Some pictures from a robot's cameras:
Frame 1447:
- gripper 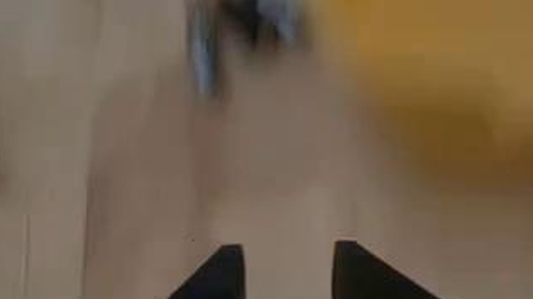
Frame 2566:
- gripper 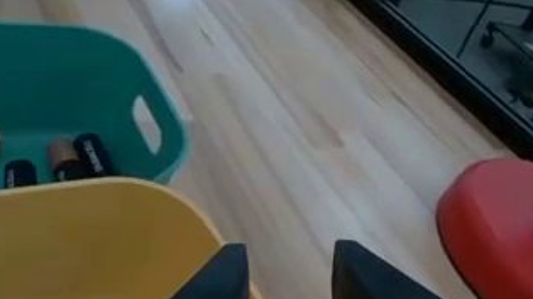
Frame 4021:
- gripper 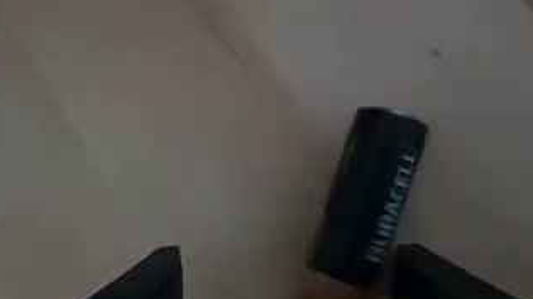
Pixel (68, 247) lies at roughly 12.0 cm from the camera.
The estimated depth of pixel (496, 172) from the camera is 10.3 cm.
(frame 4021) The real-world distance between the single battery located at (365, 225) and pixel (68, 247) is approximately 6.6 cm.
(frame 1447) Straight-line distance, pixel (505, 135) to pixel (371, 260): 8.7 cm.
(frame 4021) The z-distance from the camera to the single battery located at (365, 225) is 9.6 cm.
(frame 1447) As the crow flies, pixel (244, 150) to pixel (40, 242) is 8.9 cm.
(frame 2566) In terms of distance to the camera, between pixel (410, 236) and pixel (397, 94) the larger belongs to pixel (397, 94).
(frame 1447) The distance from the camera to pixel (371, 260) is 9.6 cm.
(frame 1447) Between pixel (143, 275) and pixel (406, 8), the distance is 13.2 cm.
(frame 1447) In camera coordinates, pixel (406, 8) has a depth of 20.2 cm.
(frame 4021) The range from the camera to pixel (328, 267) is 9.7 cm.
